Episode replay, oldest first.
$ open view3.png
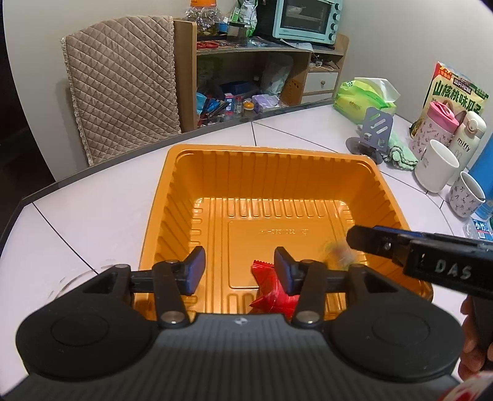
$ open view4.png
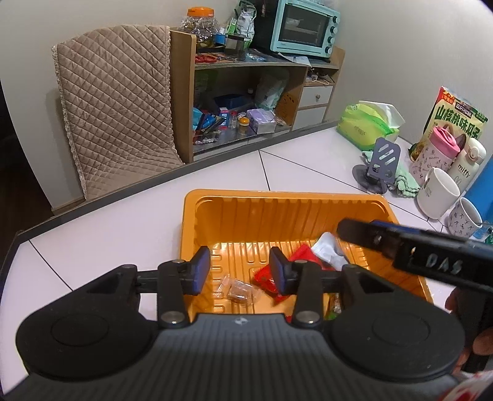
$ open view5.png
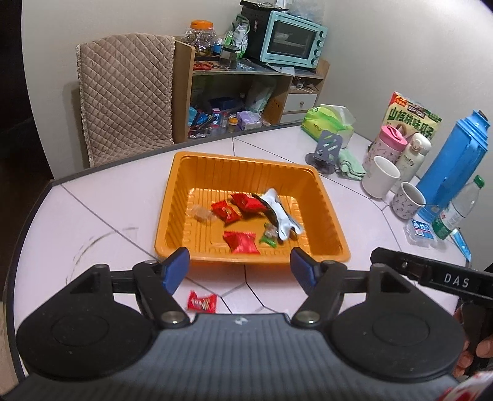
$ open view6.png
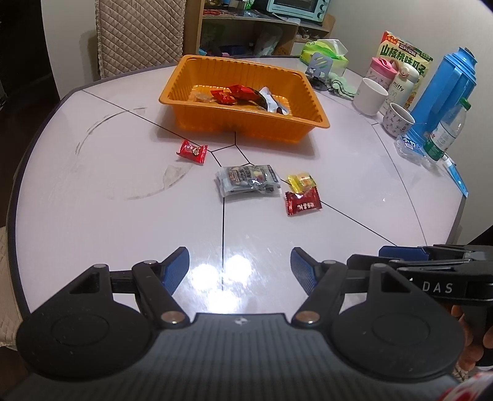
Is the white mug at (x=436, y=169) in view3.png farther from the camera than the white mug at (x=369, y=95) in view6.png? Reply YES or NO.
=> NO
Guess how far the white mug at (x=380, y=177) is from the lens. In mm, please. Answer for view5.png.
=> 490
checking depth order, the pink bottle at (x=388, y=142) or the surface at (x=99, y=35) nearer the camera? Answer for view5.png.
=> pink bottle at (x=388, y=142)
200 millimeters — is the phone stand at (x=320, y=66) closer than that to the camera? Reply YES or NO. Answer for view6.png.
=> NO
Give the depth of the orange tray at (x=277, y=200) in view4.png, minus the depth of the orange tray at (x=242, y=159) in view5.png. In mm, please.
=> -161
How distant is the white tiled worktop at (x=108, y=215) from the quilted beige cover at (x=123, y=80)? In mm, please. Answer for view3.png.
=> 700
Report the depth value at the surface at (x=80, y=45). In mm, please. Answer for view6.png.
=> 831
